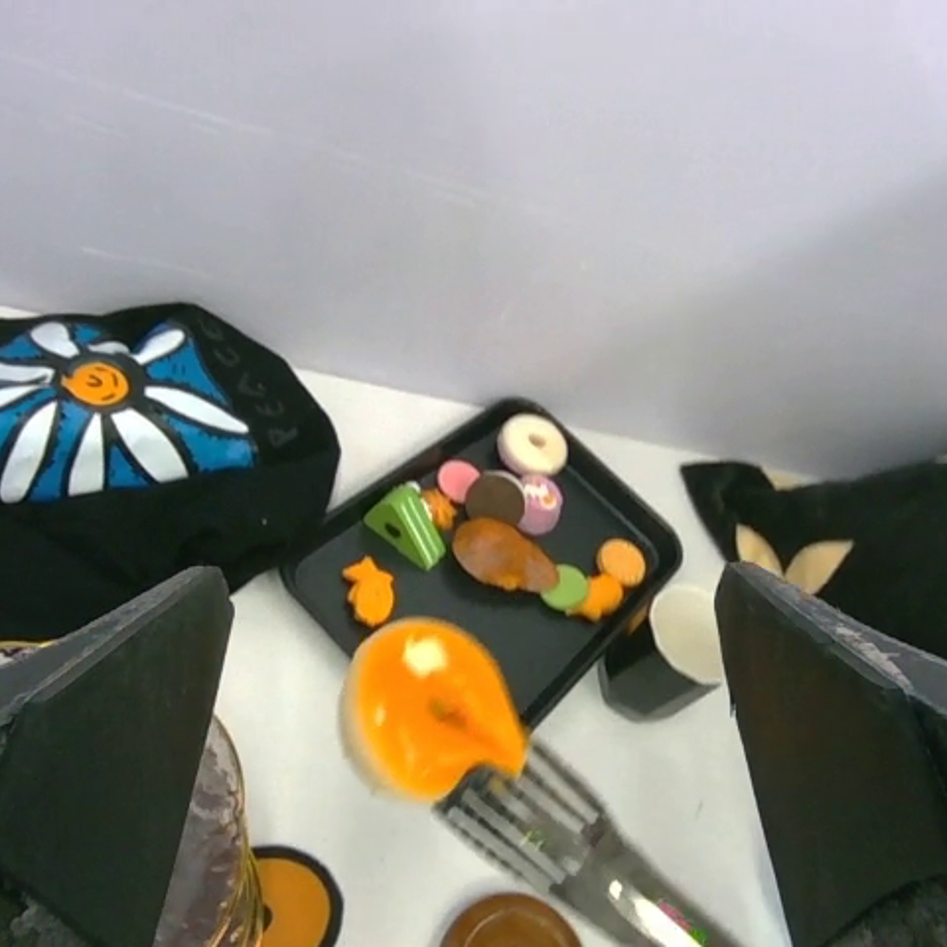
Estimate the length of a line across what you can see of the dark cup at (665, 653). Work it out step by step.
Real size ~ 7.2 cm
Edges: (634, 625), (705, 691)
Size in the image = sqrt((705 - 634)**2 + (691 - 625)**2) = 97 px
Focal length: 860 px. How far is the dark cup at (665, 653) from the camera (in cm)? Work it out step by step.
Distance = focal length * real size / size in the image = 860 * 7.2 / 97 = 63.8 cm
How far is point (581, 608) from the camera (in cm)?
75.5
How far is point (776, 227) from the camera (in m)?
0.713
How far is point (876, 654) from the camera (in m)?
0.100
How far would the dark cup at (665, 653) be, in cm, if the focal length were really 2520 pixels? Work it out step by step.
Distance = focal length * real size / size in the image = 2520 * 7.2 / 97 = 187.1 cm
